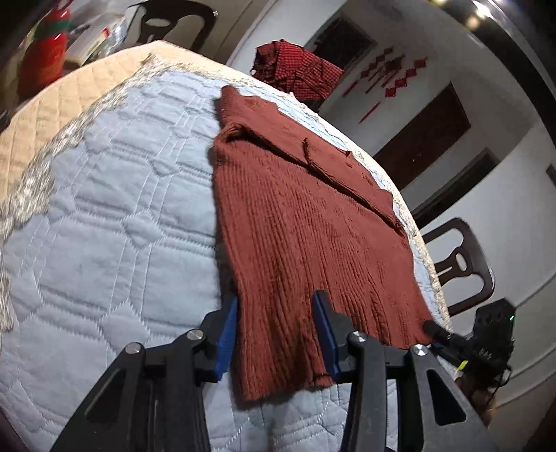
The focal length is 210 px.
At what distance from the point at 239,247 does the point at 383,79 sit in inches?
127.18

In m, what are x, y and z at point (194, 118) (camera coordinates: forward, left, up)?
(0.200, 0.090, 0.135)

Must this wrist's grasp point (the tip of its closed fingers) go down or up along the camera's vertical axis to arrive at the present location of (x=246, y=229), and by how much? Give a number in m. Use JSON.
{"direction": "up", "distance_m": 0.041}

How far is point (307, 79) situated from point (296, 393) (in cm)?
122.7

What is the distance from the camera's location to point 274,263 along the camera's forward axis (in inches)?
5.52

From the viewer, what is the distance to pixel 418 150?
2242 mm

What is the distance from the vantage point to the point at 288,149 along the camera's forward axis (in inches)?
9.61

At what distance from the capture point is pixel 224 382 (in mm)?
89

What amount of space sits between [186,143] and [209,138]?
0.033m

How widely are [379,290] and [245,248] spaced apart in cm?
13.4

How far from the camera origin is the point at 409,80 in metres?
1.665

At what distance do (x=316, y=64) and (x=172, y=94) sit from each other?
1025 millimetres

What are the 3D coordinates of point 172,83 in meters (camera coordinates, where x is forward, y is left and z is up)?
(0.221, 0.146, 0.222)

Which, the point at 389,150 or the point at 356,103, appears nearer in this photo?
the point at 389,150

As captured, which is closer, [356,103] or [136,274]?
[136,274]

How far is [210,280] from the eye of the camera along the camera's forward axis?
118 millimetres

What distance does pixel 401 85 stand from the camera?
5.807 feet

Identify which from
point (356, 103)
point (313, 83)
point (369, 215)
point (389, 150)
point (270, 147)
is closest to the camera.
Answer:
point (270, 147)

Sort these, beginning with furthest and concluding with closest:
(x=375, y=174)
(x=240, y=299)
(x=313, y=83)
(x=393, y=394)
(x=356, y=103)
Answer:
1. (x=356, y=103)
2. (x=313, y=83)
3. (x=375, y=174)
4. (x=393, y=394)
5. (x=240, y=299)

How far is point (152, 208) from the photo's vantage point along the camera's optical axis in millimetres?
119

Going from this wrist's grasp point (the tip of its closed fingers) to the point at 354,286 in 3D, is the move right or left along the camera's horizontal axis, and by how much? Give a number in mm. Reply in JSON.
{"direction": "right", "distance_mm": 68}

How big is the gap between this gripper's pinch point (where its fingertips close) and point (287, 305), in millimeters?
11

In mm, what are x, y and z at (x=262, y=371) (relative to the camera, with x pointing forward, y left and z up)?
(99, 7, -71)

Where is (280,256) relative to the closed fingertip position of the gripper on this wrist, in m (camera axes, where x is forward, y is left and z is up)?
(0.014, -0.004, 0.023)

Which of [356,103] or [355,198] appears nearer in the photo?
[355,198]

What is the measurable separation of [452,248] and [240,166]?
3.041ft

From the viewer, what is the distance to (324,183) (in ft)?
0.855
